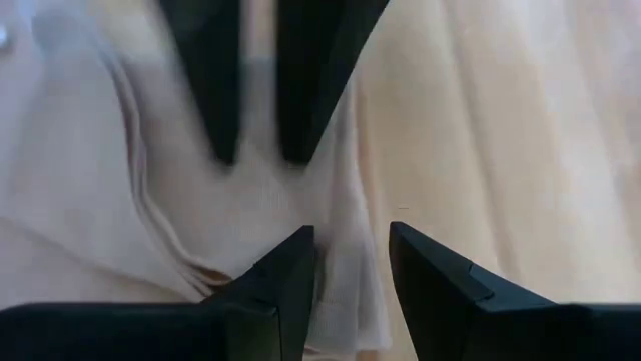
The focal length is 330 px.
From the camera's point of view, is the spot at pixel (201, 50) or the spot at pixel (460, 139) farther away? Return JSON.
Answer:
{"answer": "spot at pixel (460, 139)"}
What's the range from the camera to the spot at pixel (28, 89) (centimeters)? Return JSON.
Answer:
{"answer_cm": 12.8}
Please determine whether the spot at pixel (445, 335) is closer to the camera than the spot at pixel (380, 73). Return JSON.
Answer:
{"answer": true}
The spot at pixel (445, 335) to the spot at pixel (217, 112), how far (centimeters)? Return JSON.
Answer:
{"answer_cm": 8.0}
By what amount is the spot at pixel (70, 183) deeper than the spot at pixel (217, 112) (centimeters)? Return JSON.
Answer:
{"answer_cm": 2.9}
